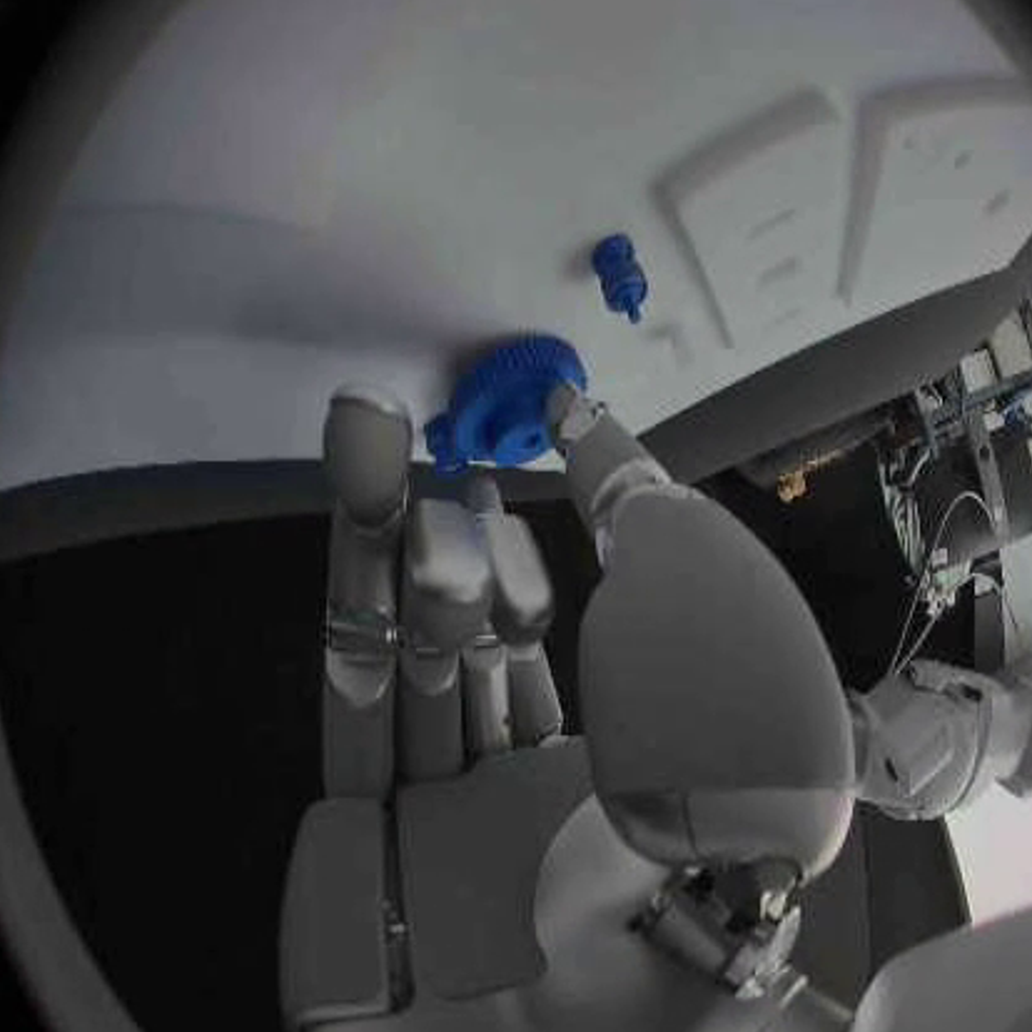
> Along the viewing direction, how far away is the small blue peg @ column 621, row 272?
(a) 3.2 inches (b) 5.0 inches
a
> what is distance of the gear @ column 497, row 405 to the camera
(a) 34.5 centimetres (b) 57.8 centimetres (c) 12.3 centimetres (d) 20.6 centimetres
c
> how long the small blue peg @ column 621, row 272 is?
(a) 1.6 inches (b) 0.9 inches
b
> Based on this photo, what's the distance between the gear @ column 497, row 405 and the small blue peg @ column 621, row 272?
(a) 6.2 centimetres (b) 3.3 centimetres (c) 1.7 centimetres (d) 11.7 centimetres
a
